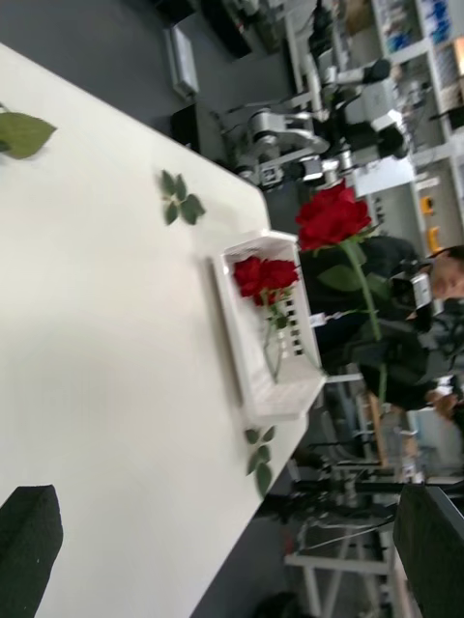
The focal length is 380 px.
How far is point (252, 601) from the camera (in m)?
2.067
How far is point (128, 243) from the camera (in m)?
0.535
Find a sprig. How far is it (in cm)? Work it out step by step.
Pixel: (176, 196)
Edges: (180, 175), (185, 222)
Size in the image = √((185 − 180)² + (222 − 175)²) = 47 px
Real size ≈ 8.9 cm
Distance from the camera = focal length × real size ÷ size in the image = 380 × 8.9 ÷ 47 = 72.0 cm
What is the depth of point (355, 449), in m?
4.264
